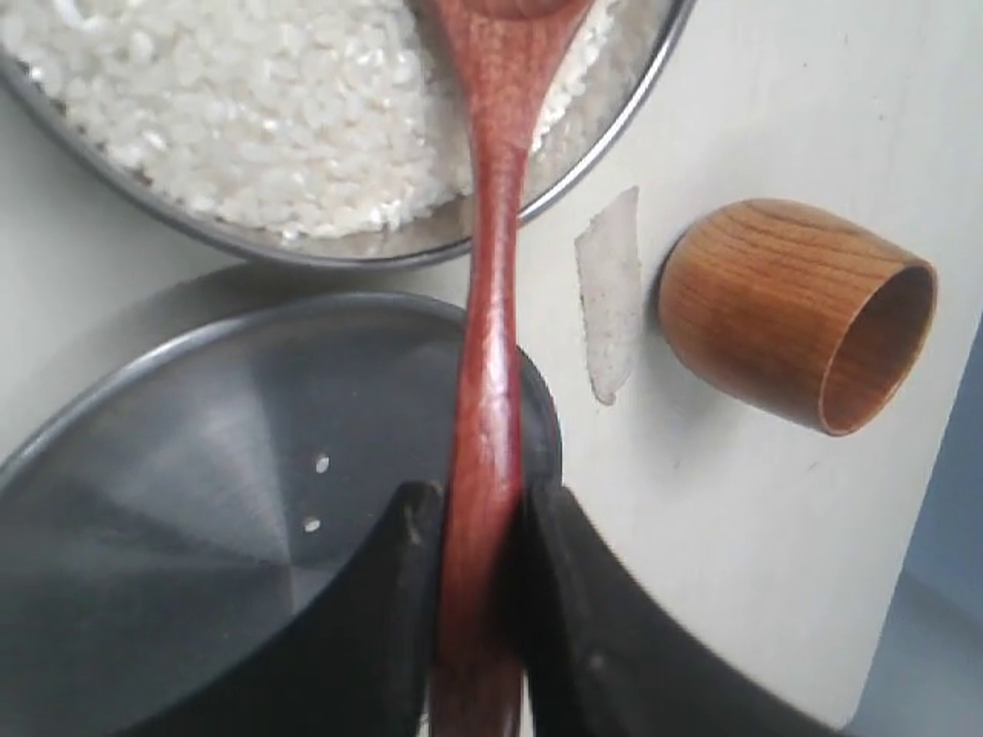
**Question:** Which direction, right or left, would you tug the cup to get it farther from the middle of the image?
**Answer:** right

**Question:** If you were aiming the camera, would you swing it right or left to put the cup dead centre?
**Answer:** right

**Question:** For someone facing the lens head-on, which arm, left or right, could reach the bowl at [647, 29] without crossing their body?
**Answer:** left

